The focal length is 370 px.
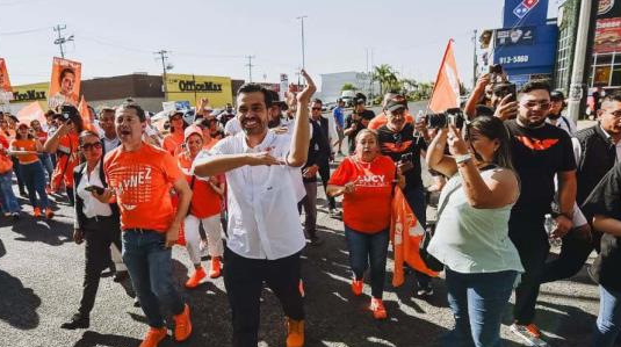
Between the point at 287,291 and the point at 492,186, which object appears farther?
the point at 287,291

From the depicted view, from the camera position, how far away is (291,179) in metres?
2.73

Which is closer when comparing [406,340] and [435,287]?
[406,340]

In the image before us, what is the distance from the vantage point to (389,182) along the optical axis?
359 cm

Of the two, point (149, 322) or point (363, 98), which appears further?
point (363, 98)

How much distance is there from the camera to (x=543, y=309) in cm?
369

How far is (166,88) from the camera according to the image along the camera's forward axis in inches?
1983

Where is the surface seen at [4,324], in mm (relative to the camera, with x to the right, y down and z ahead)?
(-3158, 1555, 3807)

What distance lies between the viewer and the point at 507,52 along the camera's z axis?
89.6 feet

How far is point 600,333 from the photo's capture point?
8.37ft

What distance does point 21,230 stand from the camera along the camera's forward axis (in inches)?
267

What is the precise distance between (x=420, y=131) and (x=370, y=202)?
1.28 metres

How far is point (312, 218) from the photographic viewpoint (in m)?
5.54

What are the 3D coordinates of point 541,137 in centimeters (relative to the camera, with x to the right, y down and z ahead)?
(180, -28, 290)

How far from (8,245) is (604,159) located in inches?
321

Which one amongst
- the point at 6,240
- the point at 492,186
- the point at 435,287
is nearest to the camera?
the point at 492,186

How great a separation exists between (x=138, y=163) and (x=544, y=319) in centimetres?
394

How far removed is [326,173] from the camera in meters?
6.53

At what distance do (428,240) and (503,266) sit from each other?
3.06 feet

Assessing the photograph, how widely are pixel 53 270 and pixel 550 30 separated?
3250cm

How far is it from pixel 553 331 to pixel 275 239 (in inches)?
107

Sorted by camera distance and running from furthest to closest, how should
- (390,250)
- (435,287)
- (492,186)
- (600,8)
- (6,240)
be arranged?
(600,8)
(6,240)
(390,250)
(435,287)
(492,186)

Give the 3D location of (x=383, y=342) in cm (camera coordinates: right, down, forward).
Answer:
(64, 148, 325)
